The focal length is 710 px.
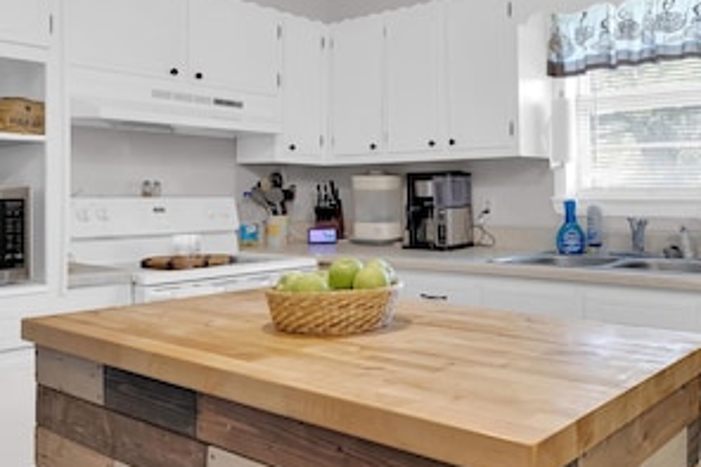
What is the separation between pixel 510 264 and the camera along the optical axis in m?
2.83

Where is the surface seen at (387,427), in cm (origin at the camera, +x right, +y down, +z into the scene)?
(5, 24, 92)

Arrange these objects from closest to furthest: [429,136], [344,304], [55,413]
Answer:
[344,304]
[55,413]
[429,136]

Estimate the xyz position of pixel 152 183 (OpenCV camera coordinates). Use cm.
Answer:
(-90, -25, 368)

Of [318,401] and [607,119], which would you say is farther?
[607,119]

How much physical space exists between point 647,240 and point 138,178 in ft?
7.87

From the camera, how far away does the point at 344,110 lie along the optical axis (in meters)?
3.93

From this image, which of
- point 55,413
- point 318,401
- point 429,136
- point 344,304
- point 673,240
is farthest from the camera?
point 429,136

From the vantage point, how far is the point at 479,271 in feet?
9.34

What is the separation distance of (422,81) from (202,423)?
2583mm

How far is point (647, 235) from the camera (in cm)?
291

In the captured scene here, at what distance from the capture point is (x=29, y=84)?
2765 millimetres

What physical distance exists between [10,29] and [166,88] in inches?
33.6

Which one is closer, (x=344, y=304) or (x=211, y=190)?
(x=344, y=304)

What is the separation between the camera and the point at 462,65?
3.34 meters

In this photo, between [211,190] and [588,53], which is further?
[211,190]

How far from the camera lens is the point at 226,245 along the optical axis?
3843 mm

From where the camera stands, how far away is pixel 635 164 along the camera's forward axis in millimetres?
3043

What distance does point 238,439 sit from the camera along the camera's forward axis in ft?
3.90

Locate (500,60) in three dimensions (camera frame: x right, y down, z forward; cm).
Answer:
(69, -80, 317)

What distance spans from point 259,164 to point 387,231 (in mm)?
843

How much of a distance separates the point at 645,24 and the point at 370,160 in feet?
5.20

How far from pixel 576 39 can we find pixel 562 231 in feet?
2.90
